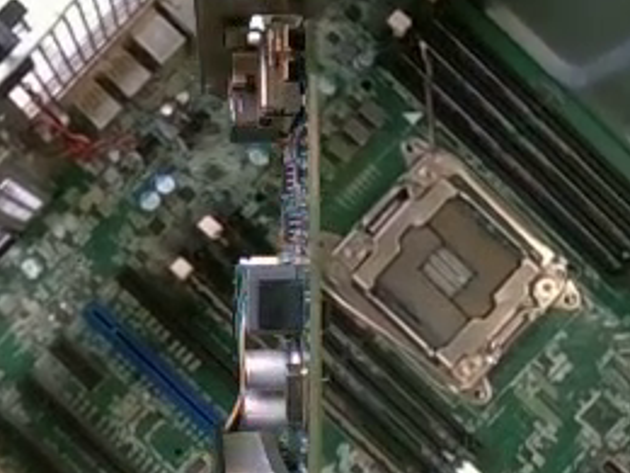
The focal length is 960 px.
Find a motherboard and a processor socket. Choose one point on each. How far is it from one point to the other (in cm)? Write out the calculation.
Motherboard: pixel (546, 345), depth ≈ 40.8 cm
Processor socket: pixel (439, 270), depth ≈ 40.5 cm
Offset in the image plane ≈ 5.6 cm
Depth offset = 40.8 - 40.5 = 0.3 cm
Total distance = sqrt(offset in the image plane^2 + depth offset^2) = sqrt(5.6^2 + 0.3^2) = 5.6 cm
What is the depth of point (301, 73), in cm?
17.1
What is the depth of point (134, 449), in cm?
40.8
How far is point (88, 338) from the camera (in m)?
0.406
